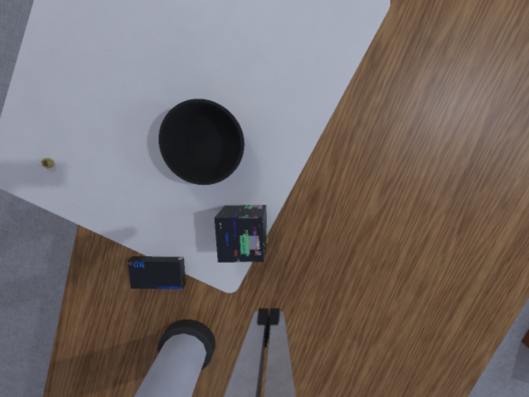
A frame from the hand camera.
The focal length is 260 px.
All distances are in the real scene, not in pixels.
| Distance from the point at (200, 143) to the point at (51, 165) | 21.9cm |
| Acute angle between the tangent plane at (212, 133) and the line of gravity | 90 degrees |
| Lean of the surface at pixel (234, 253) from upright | 90 degrees |
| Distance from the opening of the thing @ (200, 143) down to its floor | 4.4cm |
